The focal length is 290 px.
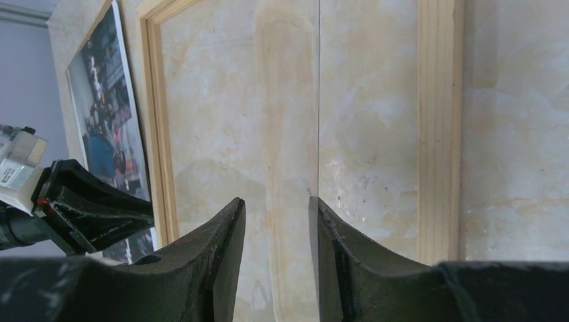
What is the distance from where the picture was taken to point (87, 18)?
1.663 ft

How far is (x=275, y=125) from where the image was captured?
0.241 m

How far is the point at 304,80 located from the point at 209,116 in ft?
0.412

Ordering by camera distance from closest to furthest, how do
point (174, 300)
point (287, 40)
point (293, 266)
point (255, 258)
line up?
1. point (174, 300)
2. point (287, 40)
3. point (293, 266)
4. point (255, 258)

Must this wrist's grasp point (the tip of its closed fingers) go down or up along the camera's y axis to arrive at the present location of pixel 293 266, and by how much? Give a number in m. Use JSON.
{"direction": "down", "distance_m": 0.068}

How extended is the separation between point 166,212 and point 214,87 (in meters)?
0.179

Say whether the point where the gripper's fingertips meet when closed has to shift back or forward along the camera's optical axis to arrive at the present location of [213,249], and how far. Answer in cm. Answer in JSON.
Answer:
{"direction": "back", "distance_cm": 6.5}

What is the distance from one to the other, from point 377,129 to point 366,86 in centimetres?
2.8

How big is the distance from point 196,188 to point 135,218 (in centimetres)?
9.9

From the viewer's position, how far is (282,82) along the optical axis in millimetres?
230

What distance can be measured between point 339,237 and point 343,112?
0.122m

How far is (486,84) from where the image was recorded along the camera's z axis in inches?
5.65

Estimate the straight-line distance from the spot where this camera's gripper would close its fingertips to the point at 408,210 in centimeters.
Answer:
8.5

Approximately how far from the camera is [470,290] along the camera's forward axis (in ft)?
0.104

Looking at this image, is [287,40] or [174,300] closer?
[174,300]

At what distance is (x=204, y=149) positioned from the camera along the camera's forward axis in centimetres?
31.2

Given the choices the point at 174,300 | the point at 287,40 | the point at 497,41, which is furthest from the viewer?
the point at 287,40

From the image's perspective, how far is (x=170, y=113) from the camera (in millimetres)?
352

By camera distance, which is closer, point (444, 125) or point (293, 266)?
point (444, 125)

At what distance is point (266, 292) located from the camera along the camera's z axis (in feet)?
0.894

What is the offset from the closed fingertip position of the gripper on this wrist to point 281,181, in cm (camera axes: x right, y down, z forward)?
(0.1, -0.5, 9.5)

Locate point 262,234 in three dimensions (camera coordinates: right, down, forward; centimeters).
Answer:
(-2.1, 6.6, 26.8)

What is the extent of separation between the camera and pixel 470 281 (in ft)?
0.106

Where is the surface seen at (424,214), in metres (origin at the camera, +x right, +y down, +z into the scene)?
(0.083, 0.030, 0.171)

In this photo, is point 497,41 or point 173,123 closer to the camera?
point 497,41

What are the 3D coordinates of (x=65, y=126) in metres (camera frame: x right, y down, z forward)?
(-0.525, -0.087, 0.686)
